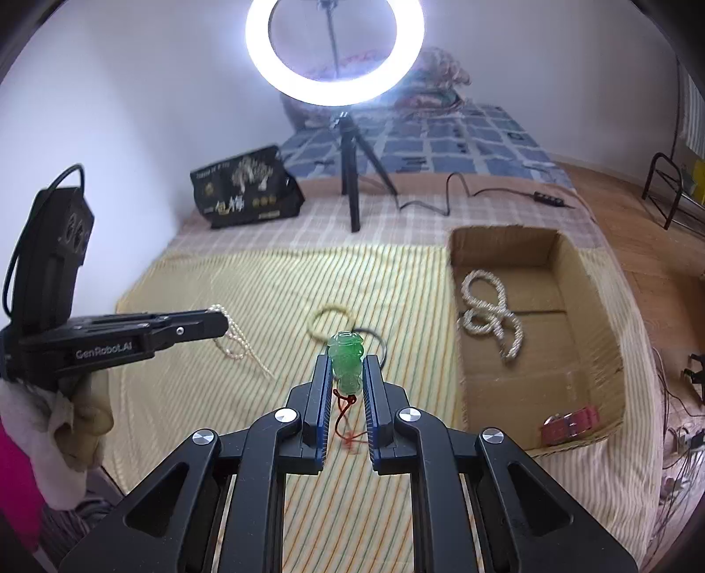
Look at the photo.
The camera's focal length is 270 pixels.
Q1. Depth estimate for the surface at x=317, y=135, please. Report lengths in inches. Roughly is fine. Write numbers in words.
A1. Thirty-nine inches.

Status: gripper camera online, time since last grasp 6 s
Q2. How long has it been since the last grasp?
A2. It has been 6 s since the last grasp.

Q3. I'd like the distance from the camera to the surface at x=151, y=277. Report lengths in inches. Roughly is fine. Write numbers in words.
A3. Twenty inches.

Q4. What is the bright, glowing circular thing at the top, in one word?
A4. Light

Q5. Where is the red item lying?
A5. The red item is lying inside the open cardboard box.

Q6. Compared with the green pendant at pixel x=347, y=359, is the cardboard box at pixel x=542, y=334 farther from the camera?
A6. Yep.

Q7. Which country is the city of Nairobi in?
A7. Nairobi is in Kenya.

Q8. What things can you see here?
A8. I can see a green pendant, two bangles, strings of beads, an open cardboard box, a black package and a ring light on a tripod.

